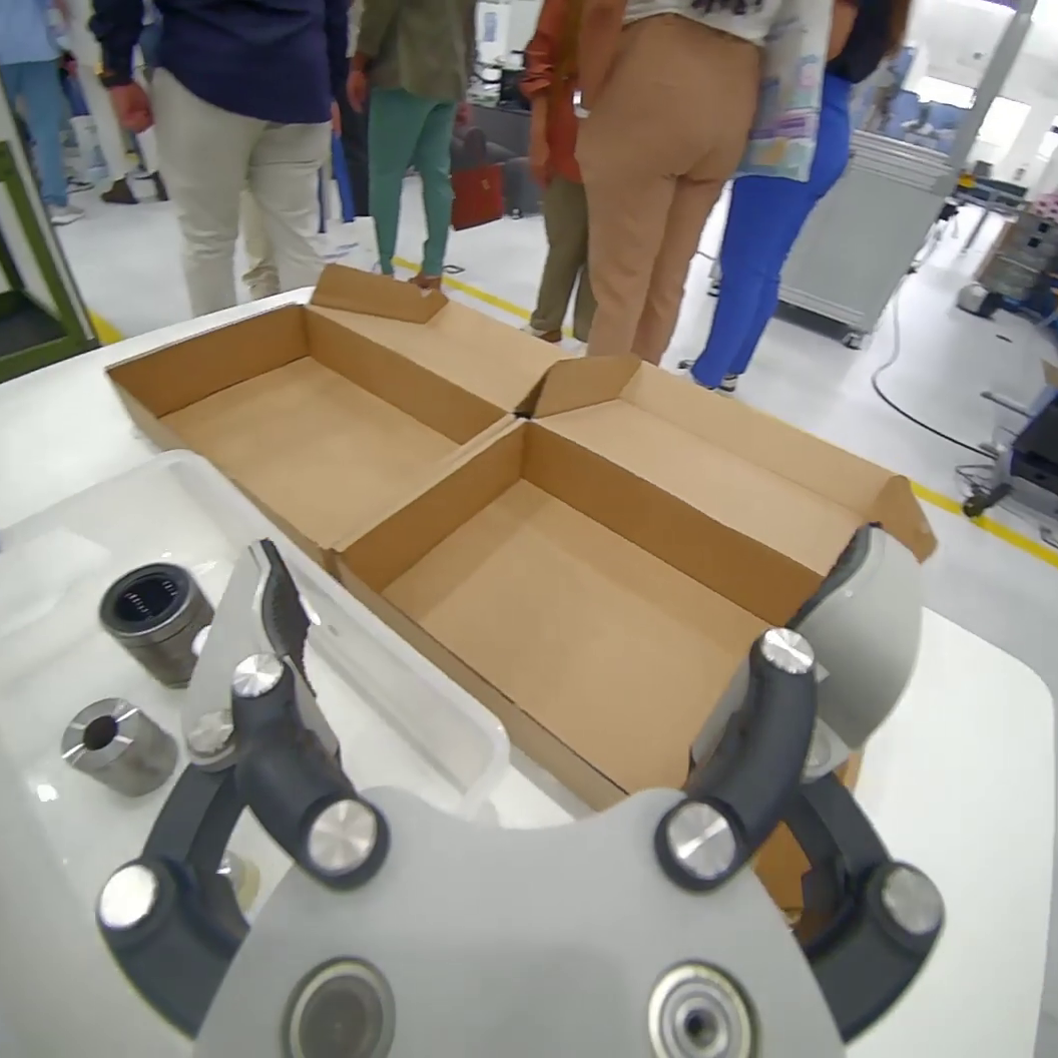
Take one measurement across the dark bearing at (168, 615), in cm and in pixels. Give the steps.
Actual size ≈ 5.2 cm
Edges: (130, 655), (199, 585)
Size in the image = √((199 - 130)² + (655 - 585)²) = 98 px
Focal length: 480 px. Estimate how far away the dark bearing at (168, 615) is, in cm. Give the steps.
Depth = focal length · actual size / size in the image = 480 · 5.2 / 98 = 25.5 cm
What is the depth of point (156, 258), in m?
2.244
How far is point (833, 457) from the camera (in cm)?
51.0
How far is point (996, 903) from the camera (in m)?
0.257
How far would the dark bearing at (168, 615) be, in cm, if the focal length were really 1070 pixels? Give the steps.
Depth = focal length · actual size / size in the image = 1070 · 5.2 / 98 = 56.8 cm
